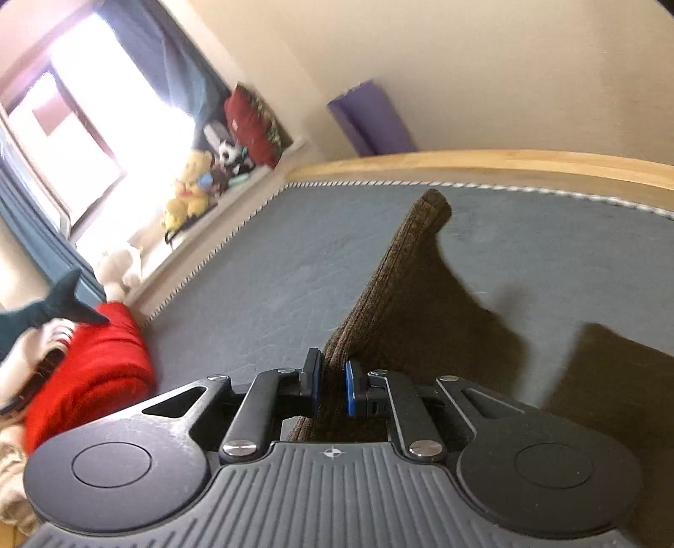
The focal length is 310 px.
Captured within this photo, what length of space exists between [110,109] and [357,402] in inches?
89.43

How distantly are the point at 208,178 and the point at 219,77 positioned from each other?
1.999 feet

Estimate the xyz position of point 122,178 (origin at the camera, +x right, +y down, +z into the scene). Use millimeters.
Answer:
(-1383, -684, 1653)

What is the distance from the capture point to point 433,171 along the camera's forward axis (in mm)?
668

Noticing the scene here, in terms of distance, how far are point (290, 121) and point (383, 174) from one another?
2.295 ft

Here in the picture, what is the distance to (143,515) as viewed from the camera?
3.4 cm

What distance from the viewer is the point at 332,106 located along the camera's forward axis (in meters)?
1.012

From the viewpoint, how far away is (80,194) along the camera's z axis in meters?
1.562

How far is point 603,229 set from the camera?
34.3 cm

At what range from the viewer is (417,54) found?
2.646ft

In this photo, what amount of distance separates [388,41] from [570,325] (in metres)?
1.017

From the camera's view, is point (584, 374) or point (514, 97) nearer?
point (584, 374)

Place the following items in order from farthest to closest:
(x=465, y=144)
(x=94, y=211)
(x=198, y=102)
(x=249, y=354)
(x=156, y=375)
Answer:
1. (x=94, y=211)
2. (x=198, y=102)
3. (x=465, y=144)
4. (x=156, y=375)
5. (x=249, y=354)

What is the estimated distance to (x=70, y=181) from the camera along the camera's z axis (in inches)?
58.88

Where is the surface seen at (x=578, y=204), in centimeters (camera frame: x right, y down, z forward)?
(40.5, -13.1, 40.0)

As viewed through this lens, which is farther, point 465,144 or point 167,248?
point 167,248

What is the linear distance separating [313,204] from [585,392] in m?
0.920

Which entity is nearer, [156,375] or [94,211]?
[156,375]

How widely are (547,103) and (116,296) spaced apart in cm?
167.0

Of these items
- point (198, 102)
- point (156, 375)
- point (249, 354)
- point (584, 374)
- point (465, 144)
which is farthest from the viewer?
point (198, 102)

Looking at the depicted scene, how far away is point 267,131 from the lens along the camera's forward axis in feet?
3.948

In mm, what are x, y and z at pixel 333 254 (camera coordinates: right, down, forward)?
(-1, -65, 713)

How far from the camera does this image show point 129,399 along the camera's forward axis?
2.238ft
